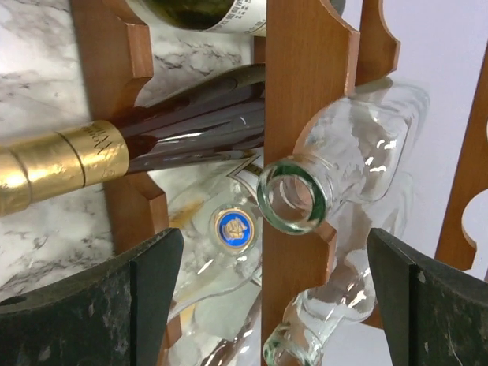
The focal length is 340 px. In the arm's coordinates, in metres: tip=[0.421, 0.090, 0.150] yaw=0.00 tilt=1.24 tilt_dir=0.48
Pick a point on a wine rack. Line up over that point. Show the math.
Wine rack: pixel (324, 57)
Going straight down, the gripper lands at: (62, 192)
Offset right in the picture ≈ 0.026 m
Offset up in the picture ≈ 0.072 m
Picture right, in the arm's axes = (cos(yaw), sin(yaw)) = (cos(0.00), sin(0.00)) = (1.000, 0.000)
Picture up, in the arm's axes = (-sin(yaw), cos(yaw)) = (0.000, 1.000)
Move = offset right × picture right + offset up × picture up = 0.026 × (1.000, 0.000) + 0.072 × (0.000, 1.000) = (0.026, 0.072) m
Goal = tip + move = (0.421, 0.090) + (0.026, 0.072) = (0.447, 0.162) m
Distance to move = √(0.026² + 0.072²) = 0.077 m
Lined up before moving (within 0.02 m)? 0.077 ≥ 0.02, so no
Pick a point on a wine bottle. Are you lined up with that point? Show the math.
Wine bottle: pixel (203, 126)
Going straight down, the gripper lands at: (62, 192)
Offset right in the picture ≈ 0.061 m
Offset up in the picture ≈ 0.029 m
Picture right, in the arm's axes = (cos(yaw), sin(yaw)) = (cos(0.00), sin(0.00)) = (1.000, 0.000)
Picture up, in the arm's axes = (-sin(yaw), cos(yaw)) = (0.000, 1.000)
Move = offset right × picture right + offset up × picture up = 0.061 × (1.000, 0.000) + 0.029 × (0.000, 1.000) = (0.061, 0.029) m
Goal = tip + move = (0.421, 0.090) + (0.061, 0.029) = (0.482, 0.119) m
Distance to move = √(0.061² + 0.029²) = 0.068 m
Lined up (within 0.02 m)? 0.068 ≥ 0.02, so no
